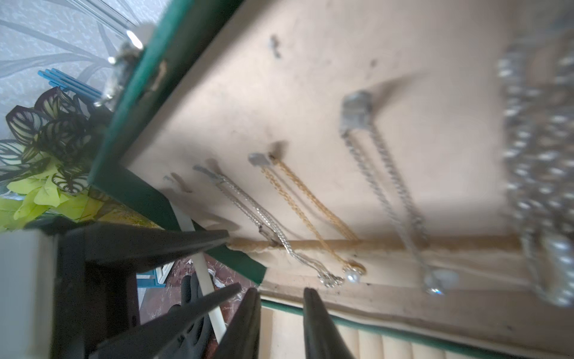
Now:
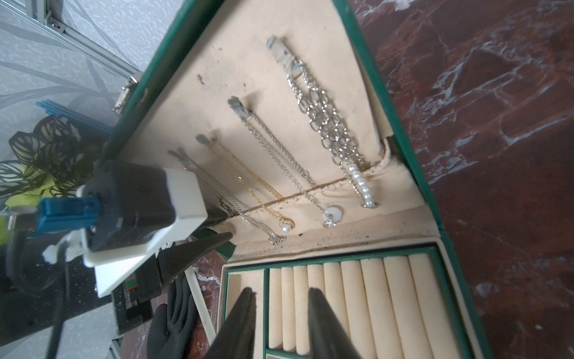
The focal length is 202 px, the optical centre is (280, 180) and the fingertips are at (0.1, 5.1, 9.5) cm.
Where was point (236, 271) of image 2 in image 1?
[270, 306]
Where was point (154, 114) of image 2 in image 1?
[174, 108]
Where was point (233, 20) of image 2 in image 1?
out of view
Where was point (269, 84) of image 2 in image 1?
[436, 67]
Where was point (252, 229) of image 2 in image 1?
[299, 265]
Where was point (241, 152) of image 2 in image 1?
[315, 177]
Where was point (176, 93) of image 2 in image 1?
[219, 74]
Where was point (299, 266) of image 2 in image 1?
[368, 333]
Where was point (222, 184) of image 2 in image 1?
[268, 210]
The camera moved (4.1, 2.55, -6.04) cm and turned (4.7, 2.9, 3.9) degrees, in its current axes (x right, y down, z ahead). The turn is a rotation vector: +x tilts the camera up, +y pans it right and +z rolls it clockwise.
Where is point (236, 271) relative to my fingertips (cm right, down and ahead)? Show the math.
Same point in image 1: (270, 306)
Lens distortion: small
Without the rotation = (270, 306) rotated by (-4.7, -2.9, -3.9) degrees = (269, 331)
Parallax in y = 331 - 271 = 60 px
Pixels from centre = 331 - 180 = 151 px
Depth = (focal length × move down - pixels from centre × move ahead) / parallax = (202 × 2.55 - 151 × (-6.04)) / 60 = (515.1 - (-912.04)) / 60 = 1427.14 / 60 = 23.8 cm
Right of the camera ≈ -5.2 cm
Down from the camera ≈ 10.0 cm
Offset = (right, down, depth) - fingertips = (-5.2, 10.0, 23.8) - (0.1, 5.1, 9.5) = (-5.3, 4.9, 14.3) cm
If I closed now, would that point be between the fingertips? no
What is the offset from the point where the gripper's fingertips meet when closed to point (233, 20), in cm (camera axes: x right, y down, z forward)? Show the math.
Same point in image 1: out of view, so can't triangulate
Depth ≈ 9.2 cm
Right of the camera ≈ -2.1 cm
Down from the camera ≈ -6.8 cm
Offset = (right, down, depth) - fingertips = (-2.1, -6.8, 9.2) - (0.1, 5.1, 9.5) = (-2.2, -11.9, -0.3) cm
If I closed now, would that point be between the fingertips? no
